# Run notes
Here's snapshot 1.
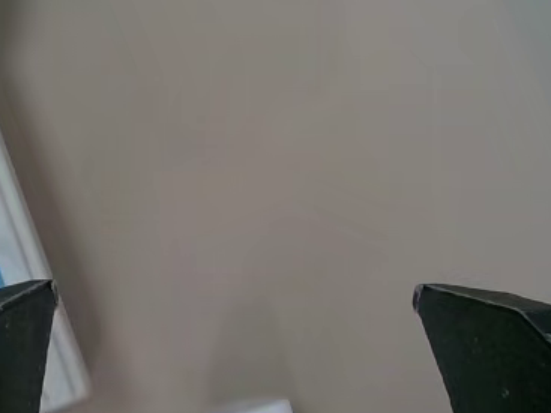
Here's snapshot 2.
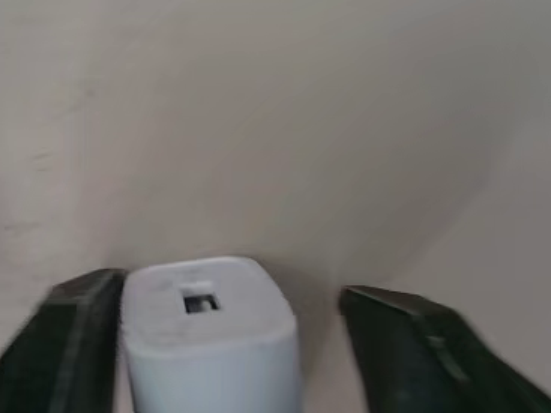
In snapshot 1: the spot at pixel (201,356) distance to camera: 20.9 centimeters
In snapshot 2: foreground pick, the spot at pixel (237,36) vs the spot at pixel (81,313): the spot at pixel (81,313)
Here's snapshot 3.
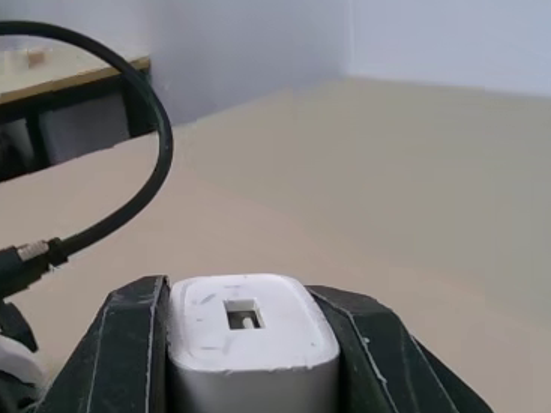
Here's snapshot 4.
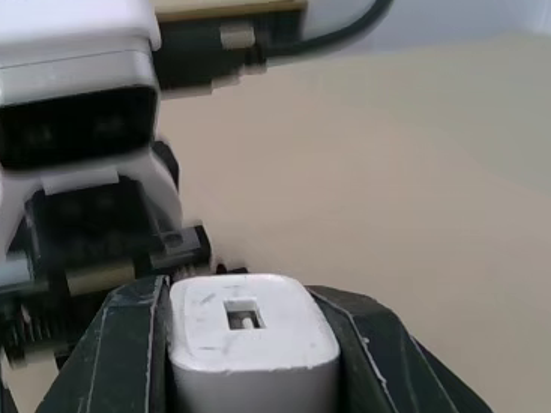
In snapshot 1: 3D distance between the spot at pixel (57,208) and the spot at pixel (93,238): 1.7 centimeters
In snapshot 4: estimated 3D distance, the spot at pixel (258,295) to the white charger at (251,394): 1.9 centimeters
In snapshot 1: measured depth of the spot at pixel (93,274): 20.4 centimeters
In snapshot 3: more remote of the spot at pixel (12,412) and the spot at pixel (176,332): the spot at pixel (12,412)
